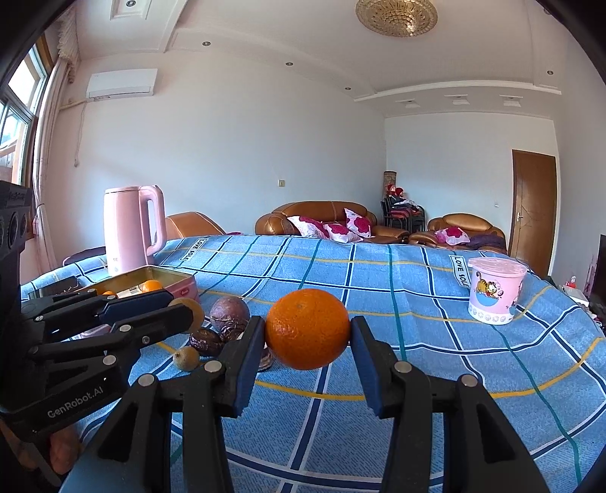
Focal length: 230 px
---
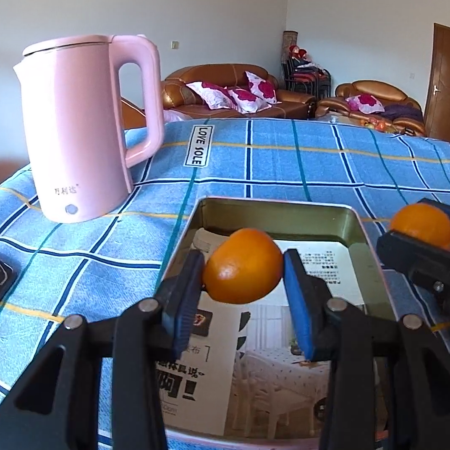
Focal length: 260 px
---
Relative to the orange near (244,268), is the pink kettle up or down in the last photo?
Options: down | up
up
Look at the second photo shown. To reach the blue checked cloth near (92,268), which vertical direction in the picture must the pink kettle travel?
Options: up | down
down
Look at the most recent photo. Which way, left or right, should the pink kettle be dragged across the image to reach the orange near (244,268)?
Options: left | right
right
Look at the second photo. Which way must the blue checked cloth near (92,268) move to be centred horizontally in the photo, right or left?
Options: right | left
right
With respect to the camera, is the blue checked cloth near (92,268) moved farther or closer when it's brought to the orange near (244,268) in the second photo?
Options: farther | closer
closer
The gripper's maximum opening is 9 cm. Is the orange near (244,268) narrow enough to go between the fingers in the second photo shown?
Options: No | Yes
Yes
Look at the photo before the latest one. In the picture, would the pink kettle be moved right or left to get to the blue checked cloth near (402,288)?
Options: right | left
right
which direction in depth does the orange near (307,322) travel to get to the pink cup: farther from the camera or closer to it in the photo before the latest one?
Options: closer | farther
farther
